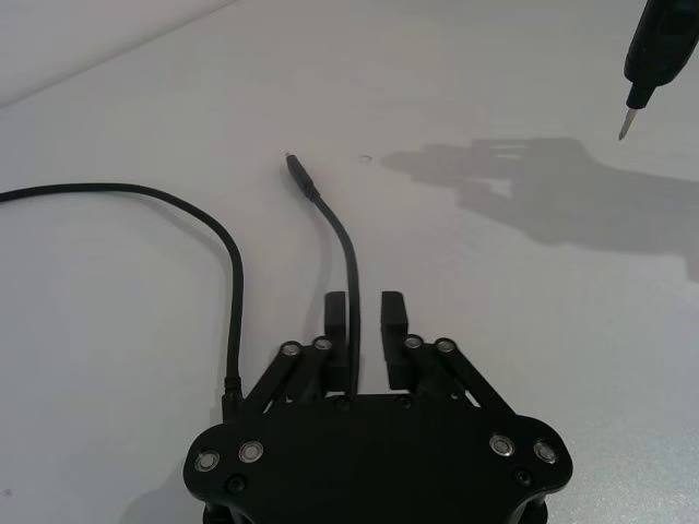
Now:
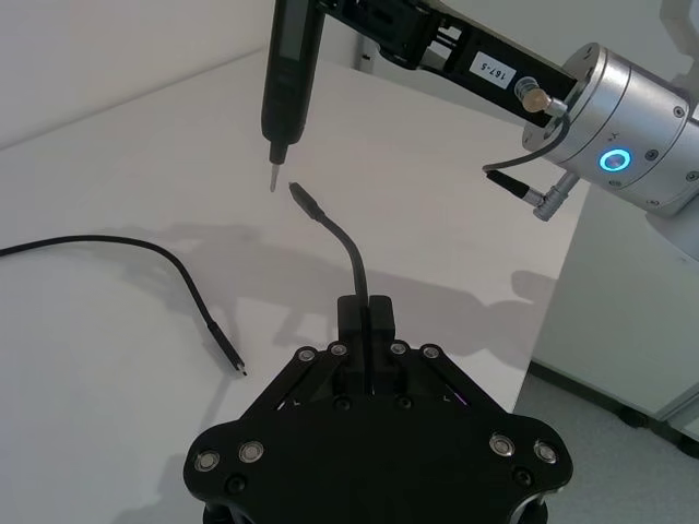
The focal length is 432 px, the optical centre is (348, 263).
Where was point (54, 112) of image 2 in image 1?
[114, 30]
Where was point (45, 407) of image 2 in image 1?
[140, 371]
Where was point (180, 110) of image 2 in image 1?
[253, 22]
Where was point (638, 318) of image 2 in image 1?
out of view
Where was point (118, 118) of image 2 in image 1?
[185, 36]
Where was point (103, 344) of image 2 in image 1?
[201, 289]
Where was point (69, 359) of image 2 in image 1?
[162, 309]
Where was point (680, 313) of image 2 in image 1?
out of view
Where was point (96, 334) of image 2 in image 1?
[192, 277]
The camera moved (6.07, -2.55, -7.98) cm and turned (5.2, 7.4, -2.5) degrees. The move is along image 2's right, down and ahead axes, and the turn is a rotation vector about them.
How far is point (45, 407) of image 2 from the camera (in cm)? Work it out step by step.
In image 1: (140, 371)
Lens distortion: small
With the camera's turn undone = (140, 371) rotated by (-5.2, -7.4, 2.5) degrees = (53, 412)
Shift in x = 53 − 45 = 8 px, too small to triangulate
Depth by eye ≈ 24.8 cm
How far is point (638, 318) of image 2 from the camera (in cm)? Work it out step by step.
In image 1: out of view, so can't triangulate
Depth by eye ≈ 84.4 cm
